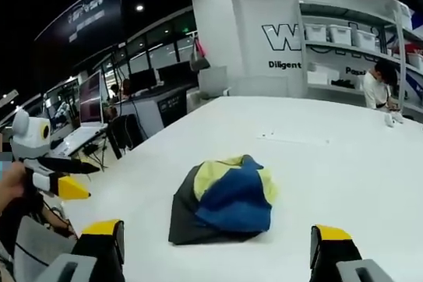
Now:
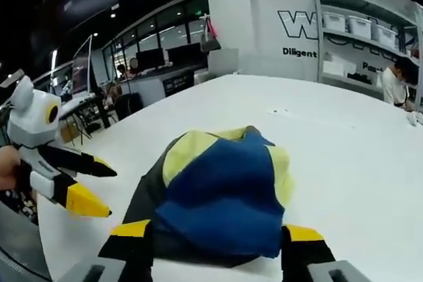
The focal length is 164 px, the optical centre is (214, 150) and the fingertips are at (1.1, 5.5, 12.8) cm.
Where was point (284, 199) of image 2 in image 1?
[271, 200]
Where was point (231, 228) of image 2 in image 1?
[243, 217]
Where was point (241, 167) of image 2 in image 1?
[244, 184]
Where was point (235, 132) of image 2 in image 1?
[235, 159]
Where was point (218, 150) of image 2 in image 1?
[231, 176]
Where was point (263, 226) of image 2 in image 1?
[261, 215]
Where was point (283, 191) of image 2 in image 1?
[270, 196]
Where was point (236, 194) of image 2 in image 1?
[243, 199]
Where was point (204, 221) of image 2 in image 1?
[227, 215]
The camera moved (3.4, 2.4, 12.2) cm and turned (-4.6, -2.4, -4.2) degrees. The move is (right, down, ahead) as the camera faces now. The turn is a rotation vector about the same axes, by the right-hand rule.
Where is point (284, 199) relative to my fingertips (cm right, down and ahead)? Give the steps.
Same point in image 1: (271, 200)
Lens distortion: large, but it has little effect on this depth
With the camera's turn undone = (271, 200) rotated by (4.6, 2.4, 4.2) degrees = (274, 191)
Parallax in x = 274 − 284 = -10 px
Pixels from centre = 274 − 214 = 60 px
Depth = (focal length × move right − pixels from centre × move ahead) ÷ parallax = (164 × 3.4 − 60 × 12.2) ÷ (-10) = (557.6 − 732) ÷ (-10) = -174.4 ÷ (-10) = 17.4 cm
Right of the camera ≈ 8.3 cm
Down from the camera ≈ 5.7 cm
From the fingertips = (right, down, depth) − fingertips = (8.3, 5.7, 17.4) − (1.1, 5.5, 12.8) = (7.2, 0.2, 4.6) cm
Between the fingers? no
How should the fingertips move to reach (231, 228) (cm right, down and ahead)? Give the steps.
Same point in image 1: (243, 217)
Lens distortion: too large to triangulate
Depth by eye ≈ 13.2 cm
Right of the camera ≈ 1.5 cm
Down from the camera ≈ 6.8 cm
From the fingertips = (right, down, depth) − fingertips = (1.5, 6.8, 13.2) − (1.1, 5.5, 12.8) = (0.4, 1.3, 0.4) cm
Between the fingers? maybe
